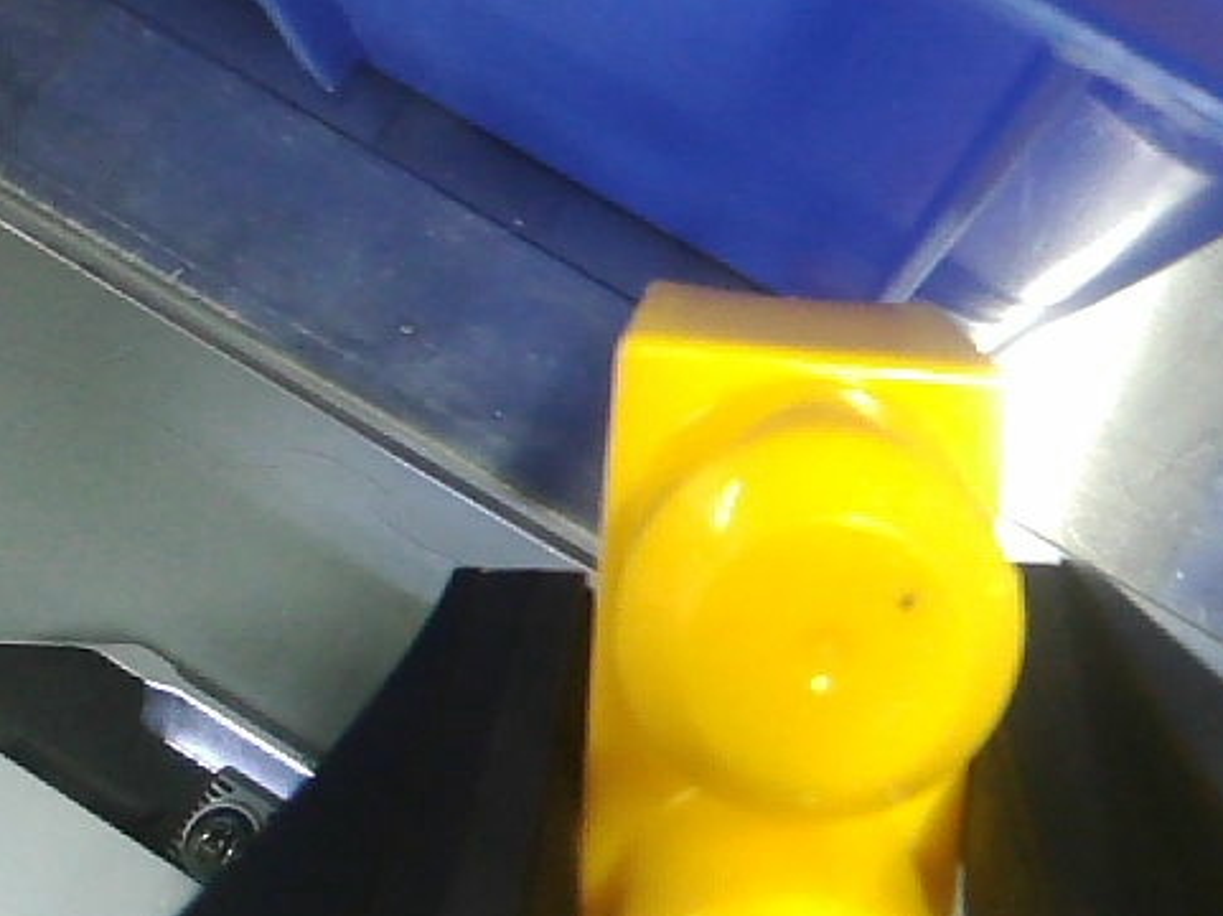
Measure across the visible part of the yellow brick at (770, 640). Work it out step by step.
True span: about 3.0 cm
Endpoints: (596, 627), (1019, 660)
Span in the image = sqrt((1019 - 596)^2 + (660 - 627)^2) = 424 px
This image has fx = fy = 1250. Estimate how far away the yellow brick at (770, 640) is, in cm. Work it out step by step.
Depth = focal length * true span / span in the image = 1250 * 3.0 / 424 = 8.8 cm
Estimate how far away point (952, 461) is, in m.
0.096
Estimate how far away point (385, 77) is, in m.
0.217
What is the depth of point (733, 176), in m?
0.168
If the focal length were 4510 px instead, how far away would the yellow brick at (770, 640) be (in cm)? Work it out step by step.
Depth = focal length * true span / span in the image = 4510 * 3.0 / 424 = 31.9 cm
